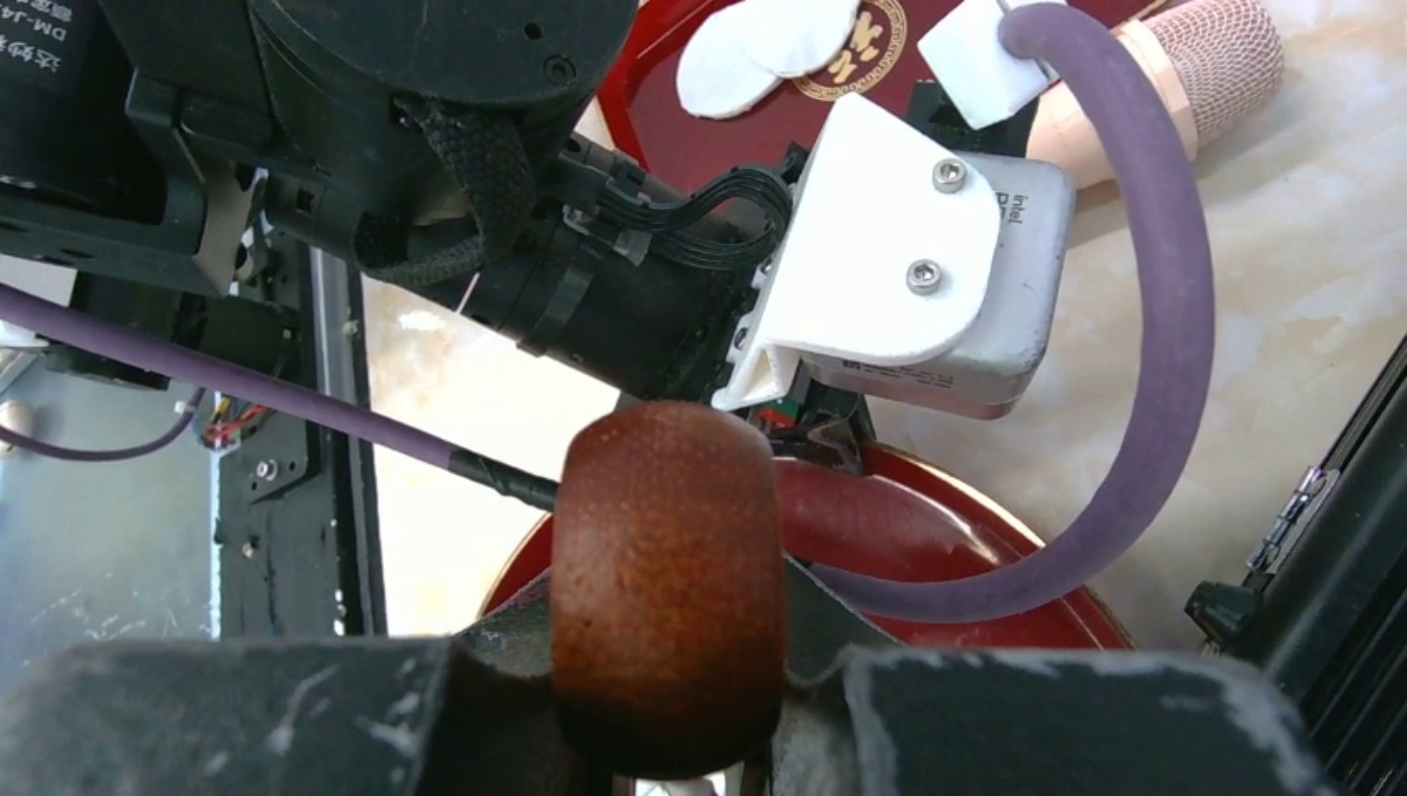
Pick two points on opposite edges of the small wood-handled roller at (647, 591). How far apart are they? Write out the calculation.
Actual size ≈ 2.1 cm
Edges: (551, 591), (782, 591)
Size in pixels = 782 − 551 = 231 px
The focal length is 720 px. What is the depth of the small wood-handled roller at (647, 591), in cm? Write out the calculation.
Depth = focal length × actual size / size in pixels = 720 × 2.1 / 231 = 6.5 cm
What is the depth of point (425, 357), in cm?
42.9
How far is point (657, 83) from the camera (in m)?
0.379
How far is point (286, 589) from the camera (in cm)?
44.5
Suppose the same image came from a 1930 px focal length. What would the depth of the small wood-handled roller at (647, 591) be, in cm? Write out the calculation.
Depth = focal length × actual size / size in pixels = 1930 × 2.1 / 231 = 17.5 cm
